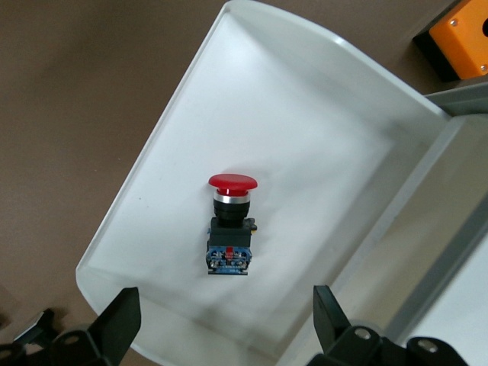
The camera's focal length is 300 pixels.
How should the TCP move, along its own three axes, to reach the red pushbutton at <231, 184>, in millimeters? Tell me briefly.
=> Looks like 1 millimeter right, 52 millimeters up and 69 millimeters forward.
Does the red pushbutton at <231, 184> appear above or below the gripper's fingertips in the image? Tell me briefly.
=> In the image, the red pushbutton at <231, 184> is above the gripper's fingertips.
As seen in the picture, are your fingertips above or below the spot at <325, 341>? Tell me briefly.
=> In the picture, the fingertips are above the spot at <325, 341>.
